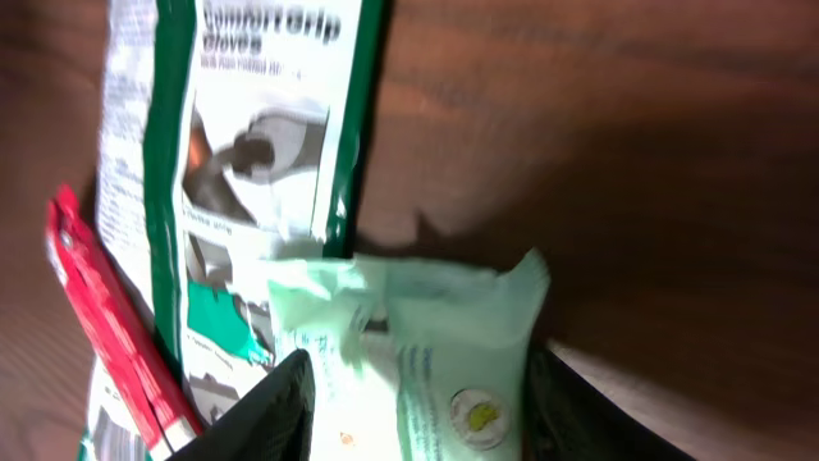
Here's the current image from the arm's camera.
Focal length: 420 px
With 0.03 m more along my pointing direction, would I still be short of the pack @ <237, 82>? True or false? True
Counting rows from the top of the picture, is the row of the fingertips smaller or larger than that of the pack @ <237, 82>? Larger
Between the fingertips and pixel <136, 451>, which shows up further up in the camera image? The fingertips
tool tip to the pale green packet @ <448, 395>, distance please 1.4 cm
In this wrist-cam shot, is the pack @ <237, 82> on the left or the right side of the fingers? Left
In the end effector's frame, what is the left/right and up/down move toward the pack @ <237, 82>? Left by 5.1 cm / up by 5.9 cm
